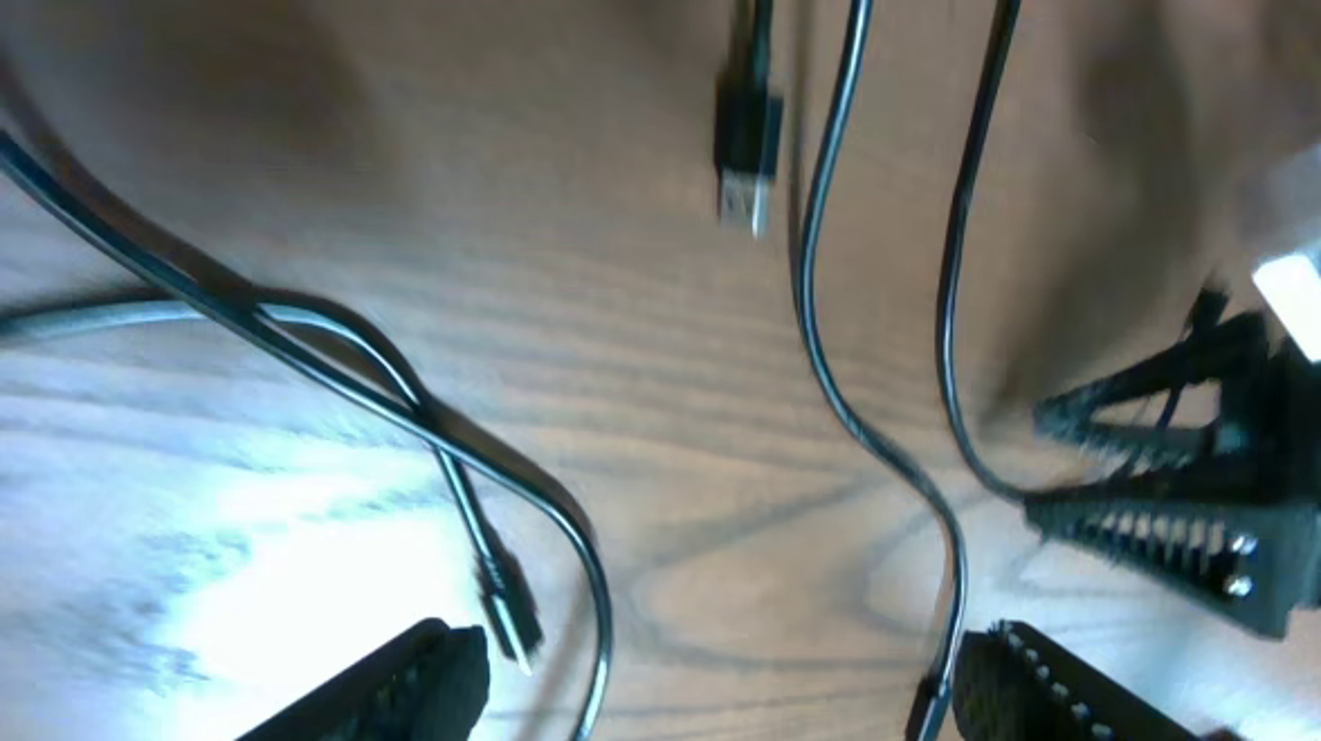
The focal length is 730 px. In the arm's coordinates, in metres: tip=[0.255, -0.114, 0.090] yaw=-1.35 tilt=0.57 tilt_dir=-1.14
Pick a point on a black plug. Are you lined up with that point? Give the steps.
Black plug: at (751, 108)
Going straight down, the gripper lands at: (496, 421)
Offset right in the image ≈ 0.065 m
Offset up in the image ≈ 0.072 m
Image right, in the arm's axes = (cos(yaw), sin(yaw)) = (cos(-1.35), sin(-1.35)) = (0.219, -0.976)
Image up, in the arm's axes = (-sin(yaw), cos(yaw)) = (0.976, 0.219)
Move = offset right · image right + offset up · image up = 0.065 · (0.219, -0.976) + 0.072 · (0.976, 0.219) = (0.085, -0.048) m
Goal = tip + move = (0.255, -0.114) + (0.085, -0.048) = (0.340, -0.162) m
Length of the move = √(0.085² + (-0.048)²) = 0.098 m
Lined up (within 0.02 m)? 0.098 ≥ 0.02, so no
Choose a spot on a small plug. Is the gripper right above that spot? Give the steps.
Small plug: at (506, 596)
Going straight down, the gripper lands at: (496, 421)
Offset right in the image ≈ -0.002 m
Offset up in the image ≈ -0.048 m
Image right, in the arm's axes = (cos(yaw), sin(yaw)) = (cos(-1.35), sin(-1.35)) = (0.219, -0.976)
Image up, in the arm's axes = (-sin(yaw), cos(yaw)) = (0.976, 0.219)
Move = offset right · image right + offset up · image up = -0.002 · (0.219, -0.976) + (-0.048) · (0.976, 0.219) = (-0.047, -0.009) m
Goal = tip + move = (0.255, -0.114) + (-0.047, -0.009) = (0.208, -0.123) m
Length of the move = √((-0.047)² + (-0.009)²) = 0.048 m
Lined up (within 0.02 m)? 0.048 ≥ 0.02, so no
